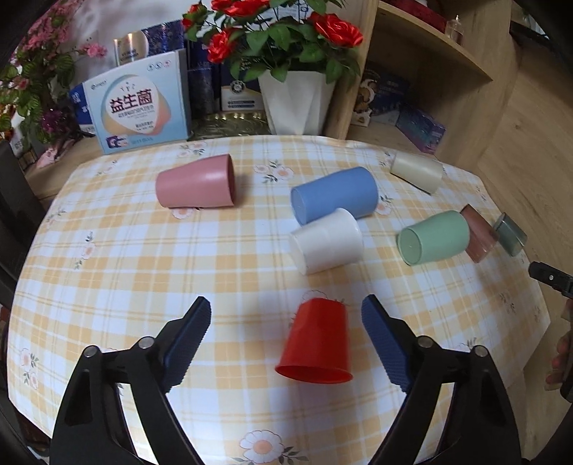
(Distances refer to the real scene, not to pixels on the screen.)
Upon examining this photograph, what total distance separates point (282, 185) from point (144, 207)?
0.222m

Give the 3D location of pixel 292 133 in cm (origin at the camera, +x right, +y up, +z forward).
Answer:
(1.6, 22.8, 44.6)

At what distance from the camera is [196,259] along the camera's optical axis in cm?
24.6

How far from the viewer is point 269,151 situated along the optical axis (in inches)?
15.73

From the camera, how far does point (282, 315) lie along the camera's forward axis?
217 mm

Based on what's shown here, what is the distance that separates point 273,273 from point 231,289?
51 millimetres

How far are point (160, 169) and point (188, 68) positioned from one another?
332 mm

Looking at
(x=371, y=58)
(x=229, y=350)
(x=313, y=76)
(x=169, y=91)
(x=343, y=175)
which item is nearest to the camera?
(x=229, y=350)

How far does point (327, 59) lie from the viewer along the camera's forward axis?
0.874 ft

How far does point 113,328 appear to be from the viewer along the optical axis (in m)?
0.175

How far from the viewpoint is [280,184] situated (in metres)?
0.343

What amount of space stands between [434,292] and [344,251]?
161 mm

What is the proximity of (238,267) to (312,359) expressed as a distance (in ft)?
0.458

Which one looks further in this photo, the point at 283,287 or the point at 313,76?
the point at 313,76

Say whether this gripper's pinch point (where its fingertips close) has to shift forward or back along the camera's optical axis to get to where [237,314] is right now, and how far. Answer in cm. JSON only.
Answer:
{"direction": "forward", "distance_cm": 8.1}

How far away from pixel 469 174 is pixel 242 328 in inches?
29.91

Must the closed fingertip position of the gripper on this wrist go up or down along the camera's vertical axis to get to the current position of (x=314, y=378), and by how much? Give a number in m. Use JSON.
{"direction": "down", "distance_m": 0.096}

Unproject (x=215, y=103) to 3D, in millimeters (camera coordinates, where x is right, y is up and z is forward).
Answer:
(-206, 397, 545)

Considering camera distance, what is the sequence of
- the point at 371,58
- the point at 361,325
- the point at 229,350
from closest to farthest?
the point at 229,350, the point at 361,325, the point at 371,58

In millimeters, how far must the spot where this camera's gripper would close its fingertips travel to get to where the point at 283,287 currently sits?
108

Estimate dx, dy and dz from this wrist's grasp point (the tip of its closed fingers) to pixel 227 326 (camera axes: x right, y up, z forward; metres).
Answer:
(-0.057, -0.054, 0.073)

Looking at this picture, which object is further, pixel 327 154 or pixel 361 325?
pixel 327 154

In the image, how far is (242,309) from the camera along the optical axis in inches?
8.51

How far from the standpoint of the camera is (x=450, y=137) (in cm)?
50.0

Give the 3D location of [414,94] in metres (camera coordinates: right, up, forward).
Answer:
(0.500, 0.551, 0.606)

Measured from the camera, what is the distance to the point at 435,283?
0.841 feet
